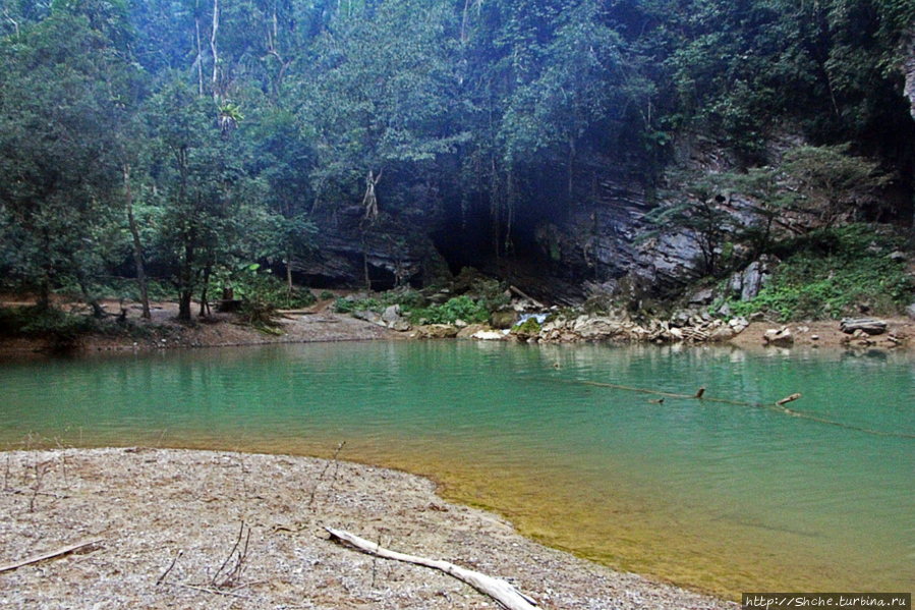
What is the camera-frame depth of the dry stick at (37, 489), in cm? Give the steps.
Opposite edges: (41, 462), (33, 512)
Real span parallel to the image plane: about 39.8 cm
Span in pixels = sqrt((41 - 33)^2 + (512 - 462)^2) = 51 px
Focal length: about 610 px
Distance from the camera = focal length * real span / span in pixels = 610 * 39.8 / 51 = 476.0 cm
